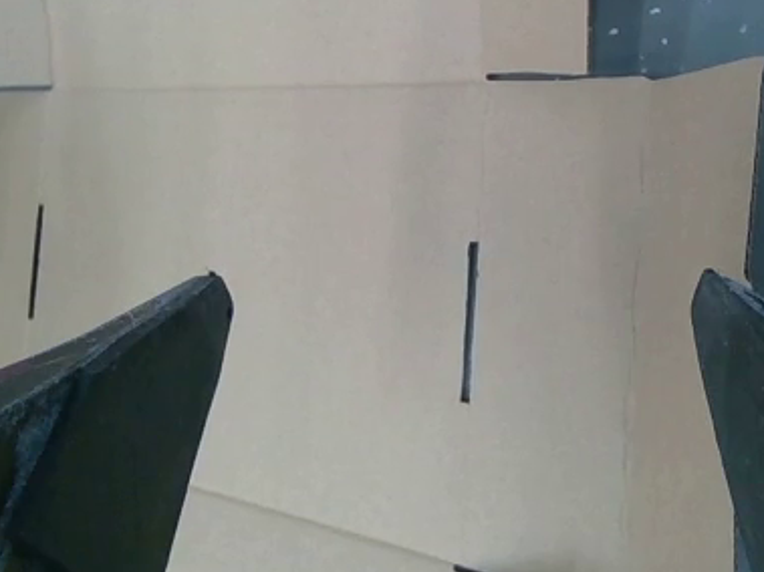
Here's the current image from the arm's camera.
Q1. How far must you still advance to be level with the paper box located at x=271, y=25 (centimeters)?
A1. Around 19.9 centimeters.

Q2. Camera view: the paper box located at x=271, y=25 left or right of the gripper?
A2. Left.

